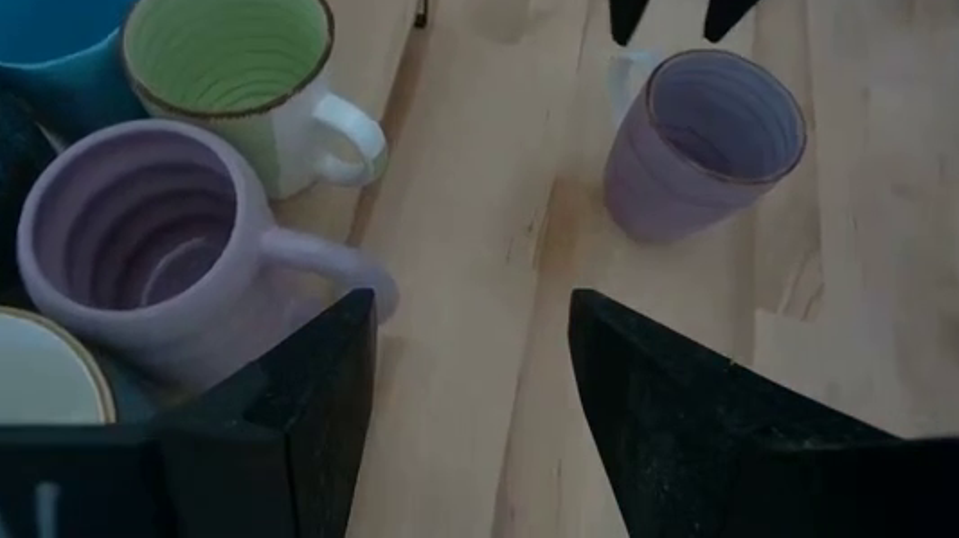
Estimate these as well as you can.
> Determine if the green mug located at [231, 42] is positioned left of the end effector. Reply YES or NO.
YES.
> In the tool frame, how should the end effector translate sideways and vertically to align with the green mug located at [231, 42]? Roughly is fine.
It's 10 cm to the left and 4 cm up in the gripper's frame.
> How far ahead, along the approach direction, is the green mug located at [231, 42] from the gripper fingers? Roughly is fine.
I'd say 19 cm.
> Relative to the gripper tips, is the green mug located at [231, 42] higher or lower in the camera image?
In the camera image, the green mug located at [231, 42] appears higher than the gripper tips.
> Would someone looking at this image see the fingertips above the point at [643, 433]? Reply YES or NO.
YES.
